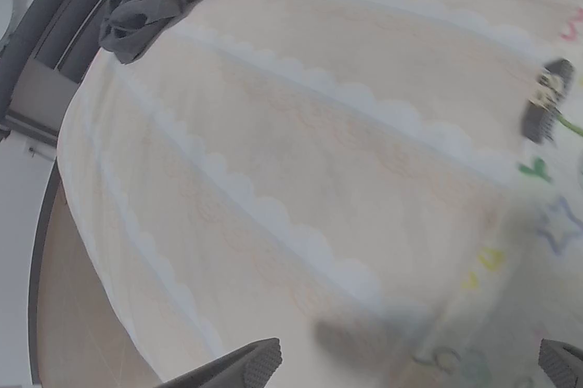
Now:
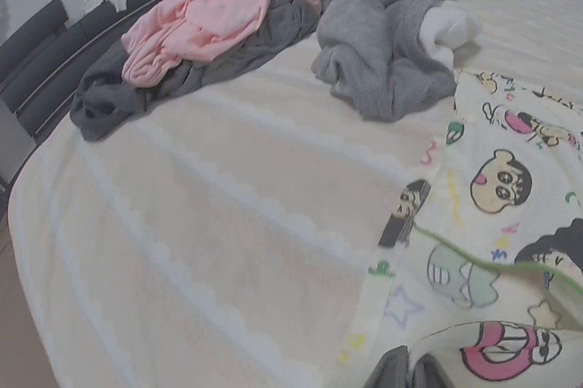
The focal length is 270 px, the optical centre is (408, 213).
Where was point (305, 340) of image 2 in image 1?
[415, 272]
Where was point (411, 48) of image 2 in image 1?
out of view
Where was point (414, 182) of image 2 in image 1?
[552, 61]
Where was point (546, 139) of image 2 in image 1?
out of view
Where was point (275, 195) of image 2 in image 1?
[359, 77]
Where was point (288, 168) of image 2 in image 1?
[373, 41]
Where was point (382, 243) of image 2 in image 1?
[525, 136]
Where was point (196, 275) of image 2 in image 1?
[262, 187]
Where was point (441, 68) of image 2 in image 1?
out of view
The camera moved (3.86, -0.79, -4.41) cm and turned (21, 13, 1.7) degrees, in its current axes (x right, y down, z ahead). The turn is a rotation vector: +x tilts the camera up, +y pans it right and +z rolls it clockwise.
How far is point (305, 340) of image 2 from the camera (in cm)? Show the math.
Same point in image 1: (415, 272)
Lens distortion: too large to triangulate
Estimated depth ≈ 13.9 cm
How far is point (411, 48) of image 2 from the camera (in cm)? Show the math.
Same point in image 1: out of view, so can't triangulate
Estimated depth ≈ 24.1 cm
